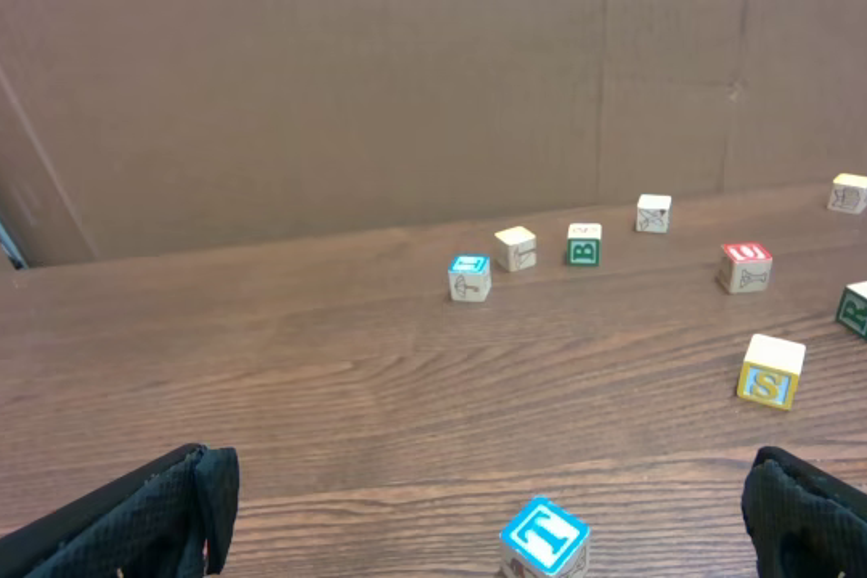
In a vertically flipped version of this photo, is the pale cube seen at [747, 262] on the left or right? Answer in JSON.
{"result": "right"}
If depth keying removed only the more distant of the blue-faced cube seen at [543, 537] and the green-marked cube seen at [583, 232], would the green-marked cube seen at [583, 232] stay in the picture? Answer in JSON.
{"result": "no"}
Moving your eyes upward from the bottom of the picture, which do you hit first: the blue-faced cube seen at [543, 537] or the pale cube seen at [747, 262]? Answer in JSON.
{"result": "the blue-faced cube"}
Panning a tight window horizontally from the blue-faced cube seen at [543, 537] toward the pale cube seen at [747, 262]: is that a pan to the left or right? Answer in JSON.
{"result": "right"}
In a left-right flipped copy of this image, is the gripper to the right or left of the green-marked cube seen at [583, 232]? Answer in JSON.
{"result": "right"}
